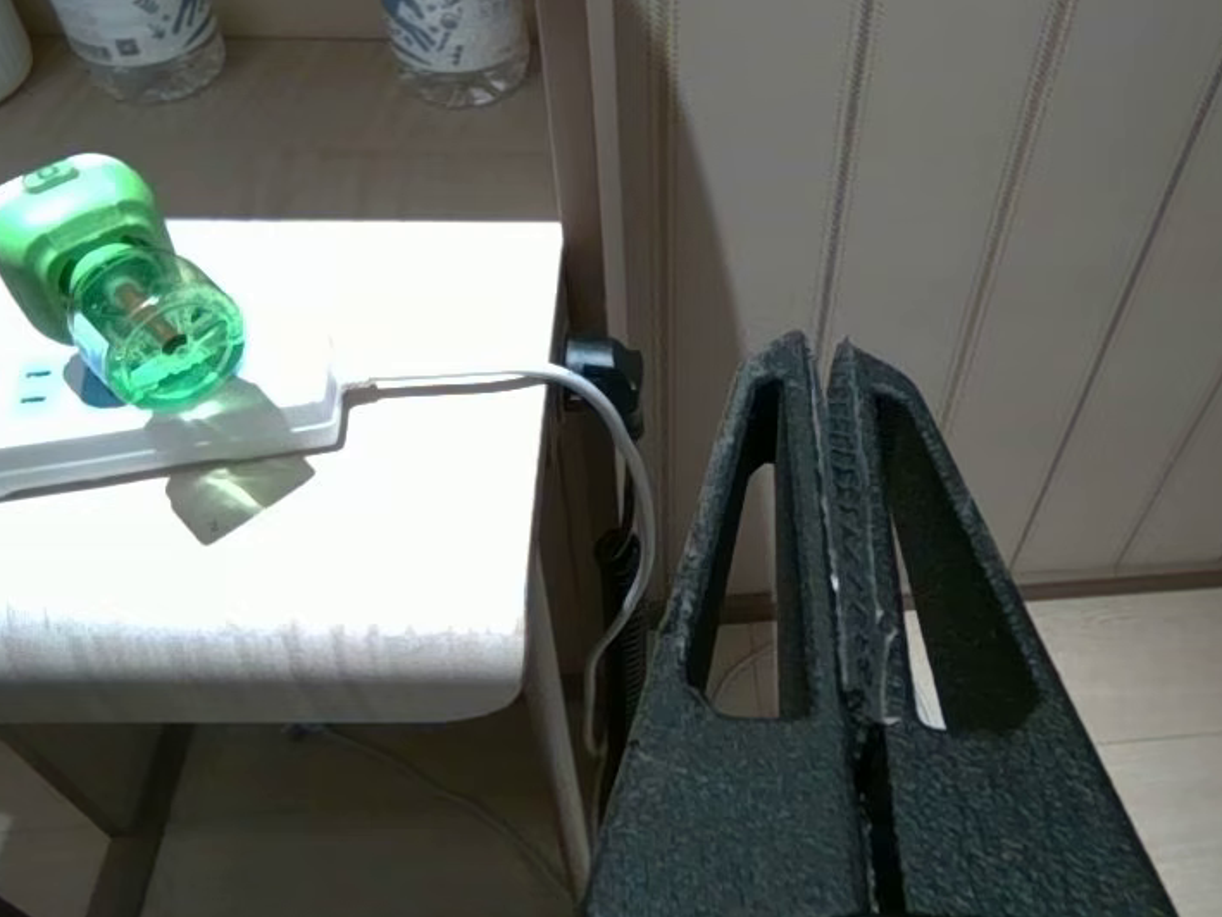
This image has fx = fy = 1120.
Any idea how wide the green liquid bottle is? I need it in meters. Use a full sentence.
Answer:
The green liquid bottle is approximately 0.051 metres in width.
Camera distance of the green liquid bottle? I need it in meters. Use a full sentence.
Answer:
Looking through the camera, the green liquid bottle is about 0.355 metres away.
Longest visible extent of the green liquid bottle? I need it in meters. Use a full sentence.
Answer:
Taking its longest dimension, the green liquid bottle measures about 0.088 metres.
